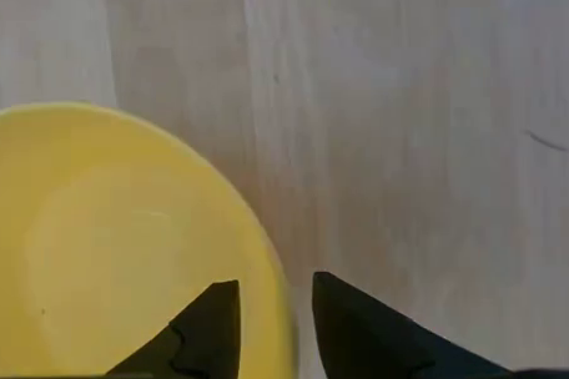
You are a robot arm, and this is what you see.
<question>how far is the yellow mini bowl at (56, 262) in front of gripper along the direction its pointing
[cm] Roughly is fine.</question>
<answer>Approximately 3 cm</answer>
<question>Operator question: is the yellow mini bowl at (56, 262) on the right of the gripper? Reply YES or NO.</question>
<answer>NO</answer>
